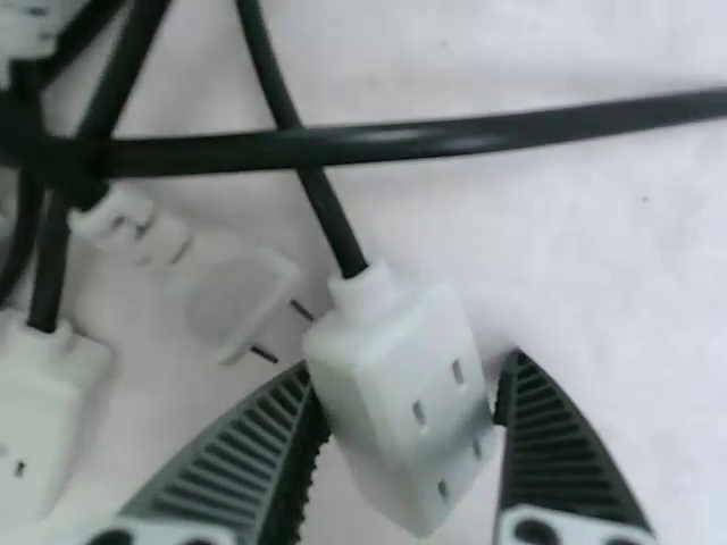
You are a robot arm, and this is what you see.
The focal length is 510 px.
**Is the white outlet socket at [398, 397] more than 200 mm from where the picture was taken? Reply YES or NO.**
NO.

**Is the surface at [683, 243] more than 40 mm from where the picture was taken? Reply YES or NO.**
YES.

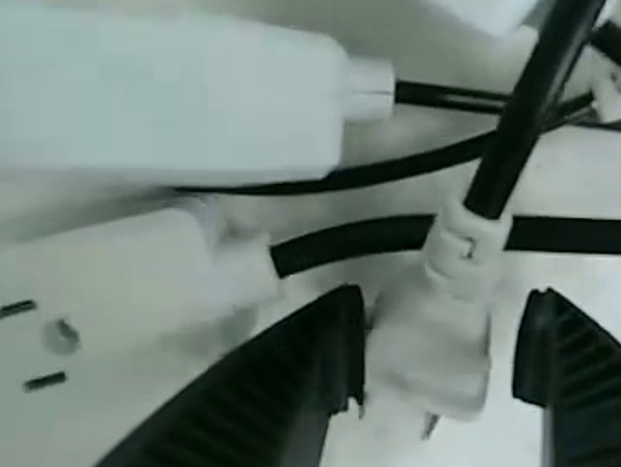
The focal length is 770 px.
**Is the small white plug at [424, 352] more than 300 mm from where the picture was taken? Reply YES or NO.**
NO.

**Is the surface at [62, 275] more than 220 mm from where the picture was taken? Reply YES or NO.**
NO.

